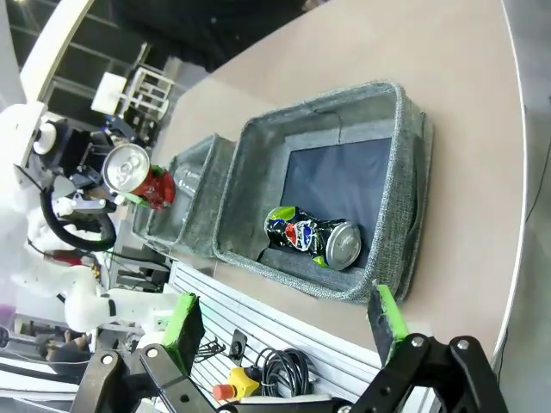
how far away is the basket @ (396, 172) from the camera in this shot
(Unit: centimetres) Around 26.1 cm.
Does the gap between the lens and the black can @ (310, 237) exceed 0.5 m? No.
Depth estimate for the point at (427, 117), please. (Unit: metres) Around 0.319 m.
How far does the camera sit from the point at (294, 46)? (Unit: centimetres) Around 59.5 cm.
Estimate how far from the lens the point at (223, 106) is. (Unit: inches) Around 31.5 in.
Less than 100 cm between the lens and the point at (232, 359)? Yes.
